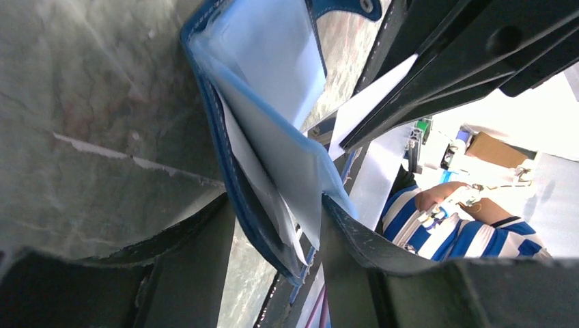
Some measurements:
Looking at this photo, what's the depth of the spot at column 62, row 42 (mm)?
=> 80 millimeters.
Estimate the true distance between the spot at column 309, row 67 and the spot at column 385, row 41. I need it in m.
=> 0.18 meters.
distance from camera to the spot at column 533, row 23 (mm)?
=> 85 millimeters.
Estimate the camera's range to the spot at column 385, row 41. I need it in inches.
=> 13 inches.
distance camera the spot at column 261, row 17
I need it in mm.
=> 133 millimeters.
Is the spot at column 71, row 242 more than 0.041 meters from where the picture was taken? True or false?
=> True.
